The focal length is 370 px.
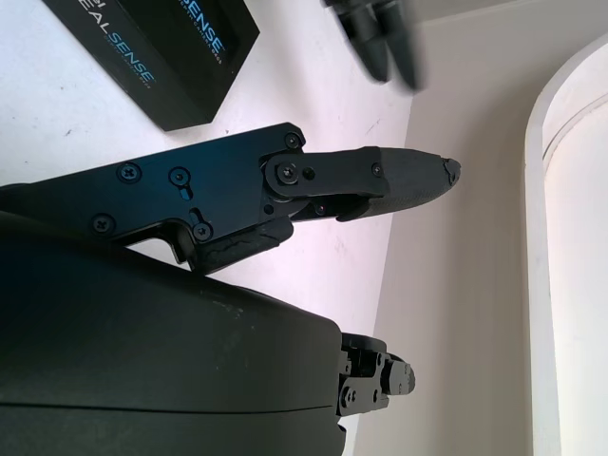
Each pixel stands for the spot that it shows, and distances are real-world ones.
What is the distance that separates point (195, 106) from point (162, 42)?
3.7 centimetres

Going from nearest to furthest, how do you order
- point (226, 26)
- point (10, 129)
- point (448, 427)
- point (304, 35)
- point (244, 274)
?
point (10, 129), point (226, 26), point (244, 274), point (304, 35), point (448, 427)

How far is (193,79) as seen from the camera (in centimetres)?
21.1

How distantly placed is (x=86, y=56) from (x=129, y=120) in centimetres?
3.8

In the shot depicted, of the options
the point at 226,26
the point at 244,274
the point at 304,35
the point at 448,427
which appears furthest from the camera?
the point at 448,427

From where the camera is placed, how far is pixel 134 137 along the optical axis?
22.4cm

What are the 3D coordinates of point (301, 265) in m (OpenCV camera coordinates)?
(-0.012, 0.042, 0.423)

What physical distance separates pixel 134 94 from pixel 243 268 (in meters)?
0.160

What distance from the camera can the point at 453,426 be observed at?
0.565m

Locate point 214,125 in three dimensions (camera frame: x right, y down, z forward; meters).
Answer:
(-0.075, -0.079, 0.287)

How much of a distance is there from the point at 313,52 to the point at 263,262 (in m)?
0.255

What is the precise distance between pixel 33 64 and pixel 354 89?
0.459 meters

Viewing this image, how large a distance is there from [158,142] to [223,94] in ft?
0.173

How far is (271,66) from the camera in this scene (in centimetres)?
35.6

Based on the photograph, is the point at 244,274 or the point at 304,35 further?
the point at 304,35

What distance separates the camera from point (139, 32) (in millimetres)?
180

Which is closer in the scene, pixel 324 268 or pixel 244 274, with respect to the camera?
pixel 244 274

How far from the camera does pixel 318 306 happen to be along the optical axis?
469 mm

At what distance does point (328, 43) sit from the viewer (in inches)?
18.60

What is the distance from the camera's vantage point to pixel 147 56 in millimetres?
190

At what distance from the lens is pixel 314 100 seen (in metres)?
0.446

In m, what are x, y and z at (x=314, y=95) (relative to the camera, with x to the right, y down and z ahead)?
(0.004, -0.159, 0.446)

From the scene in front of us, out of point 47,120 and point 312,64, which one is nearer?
point 47,120
